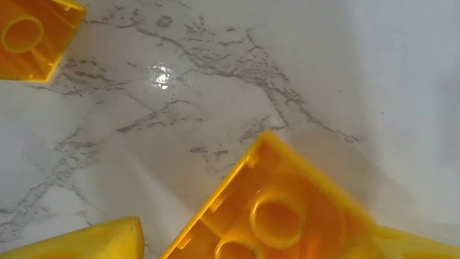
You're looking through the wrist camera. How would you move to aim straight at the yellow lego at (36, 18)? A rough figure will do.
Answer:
66 mm to the left, 60 mm up.
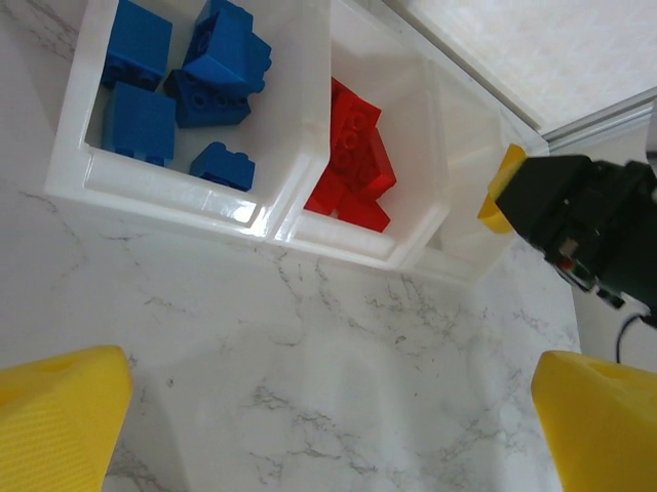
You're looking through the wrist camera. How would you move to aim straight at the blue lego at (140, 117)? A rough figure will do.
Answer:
106 mm to the left, 26 mm up.
